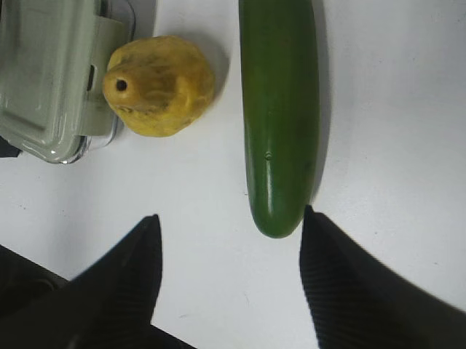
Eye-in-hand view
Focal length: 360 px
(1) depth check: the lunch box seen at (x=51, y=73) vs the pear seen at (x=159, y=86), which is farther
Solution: The lunch box
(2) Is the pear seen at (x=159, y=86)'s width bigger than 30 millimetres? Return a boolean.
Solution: True
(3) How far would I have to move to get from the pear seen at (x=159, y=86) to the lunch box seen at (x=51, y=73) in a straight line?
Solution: 10 centimetres
